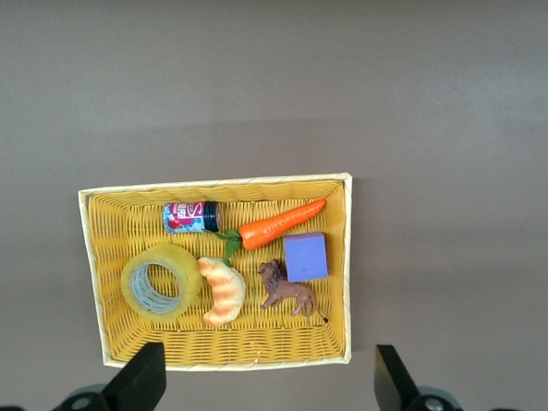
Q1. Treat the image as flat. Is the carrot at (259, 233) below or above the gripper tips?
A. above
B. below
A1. A.

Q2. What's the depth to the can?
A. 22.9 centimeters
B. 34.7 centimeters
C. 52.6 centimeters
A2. C.

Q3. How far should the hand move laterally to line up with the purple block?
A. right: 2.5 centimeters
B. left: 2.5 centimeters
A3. A.

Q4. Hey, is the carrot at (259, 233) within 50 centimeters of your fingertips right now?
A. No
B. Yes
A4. B.

